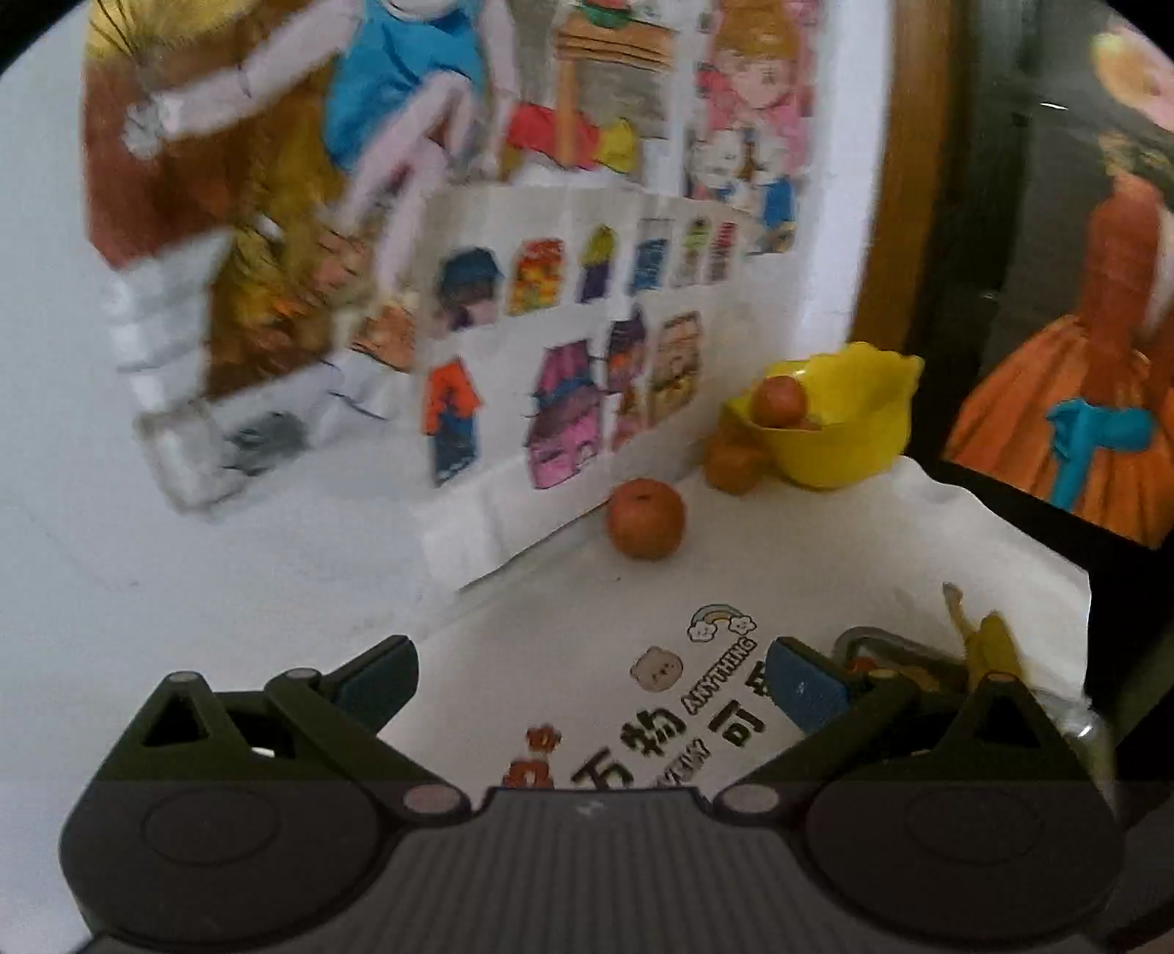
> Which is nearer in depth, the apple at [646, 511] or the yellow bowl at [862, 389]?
apple
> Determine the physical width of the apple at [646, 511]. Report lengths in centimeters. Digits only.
6.6
